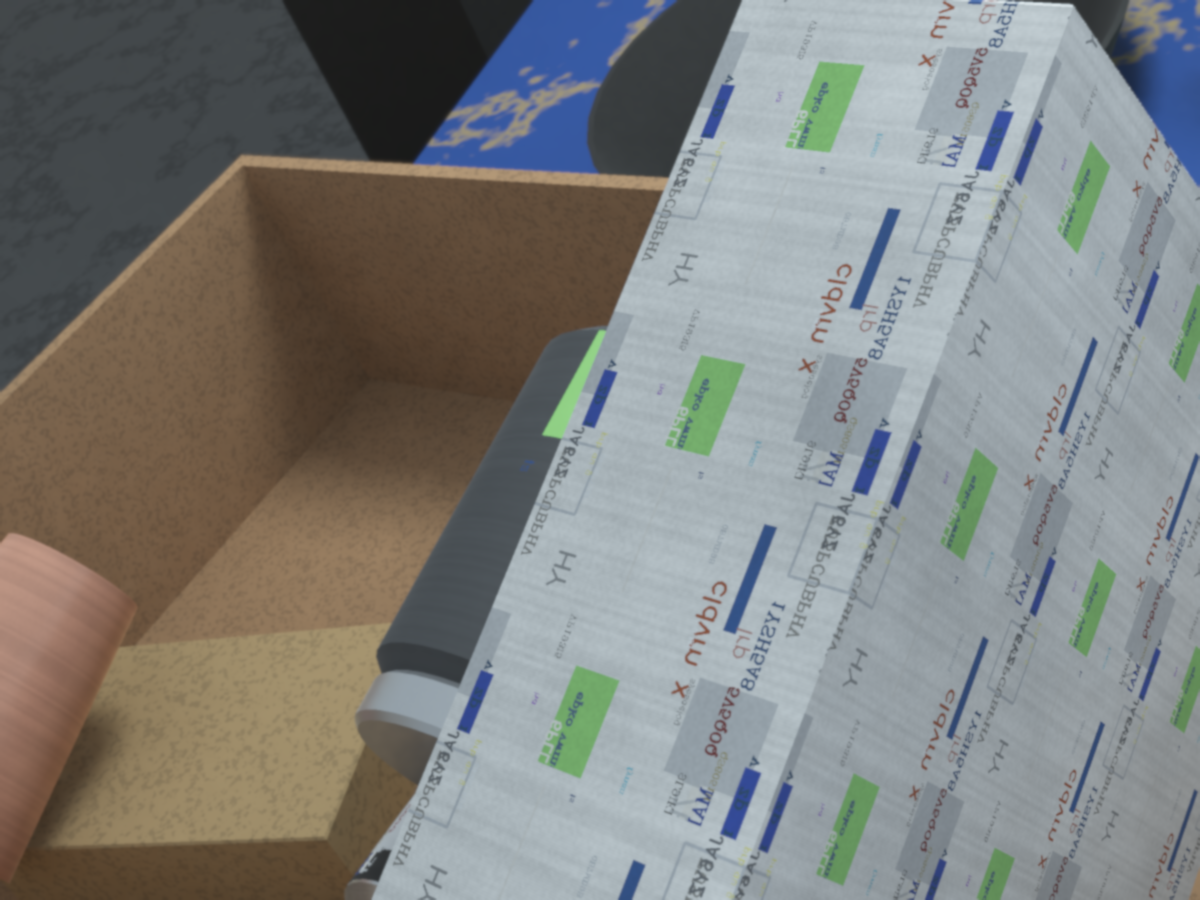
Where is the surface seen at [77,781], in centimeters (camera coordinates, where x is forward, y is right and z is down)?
(68.4, -18.1, 11.5)

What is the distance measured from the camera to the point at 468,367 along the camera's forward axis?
0.81m

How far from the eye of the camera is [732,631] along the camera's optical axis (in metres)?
0.29

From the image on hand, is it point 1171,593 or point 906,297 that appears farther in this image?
point 1171,593

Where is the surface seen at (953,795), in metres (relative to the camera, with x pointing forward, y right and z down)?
(0.322, 0.058, 0.056)

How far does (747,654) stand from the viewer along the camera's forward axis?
0.29m

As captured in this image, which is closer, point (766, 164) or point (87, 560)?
point (766, 164)

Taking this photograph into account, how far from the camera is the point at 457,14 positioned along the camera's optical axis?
5.887 feet

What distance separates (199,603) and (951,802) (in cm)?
52.0

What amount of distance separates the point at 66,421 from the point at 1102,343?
508 mm

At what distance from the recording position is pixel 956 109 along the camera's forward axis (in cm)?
30.7

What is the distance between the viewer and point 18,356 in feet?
10.06

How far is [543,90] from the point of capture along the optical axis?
1013 millimetres

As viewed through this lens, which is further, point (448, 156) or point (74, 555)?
point (448, 156)

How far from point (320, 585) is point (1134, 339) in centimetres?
48.2

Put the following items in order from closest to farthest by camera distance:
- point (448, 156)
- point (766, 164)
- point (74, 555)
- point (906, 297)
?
point (906, 297)
point (766, 164)
point (74, 555)
point (448, 156)

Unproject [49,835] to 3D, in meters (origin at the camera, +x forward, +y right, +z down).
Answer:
(0.668, -0.186, 0.130)

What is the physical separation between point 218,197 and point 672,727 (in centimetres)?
54.3

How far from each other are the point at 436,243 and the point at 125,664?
196 mm

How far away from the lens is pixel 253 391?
0.82 metres

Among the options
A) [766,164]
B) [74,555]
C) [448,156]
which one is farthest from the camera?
[448,156]

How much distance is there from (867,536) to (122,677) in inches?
19.10

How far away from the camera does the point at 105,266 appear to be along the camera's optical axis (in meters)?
3.18
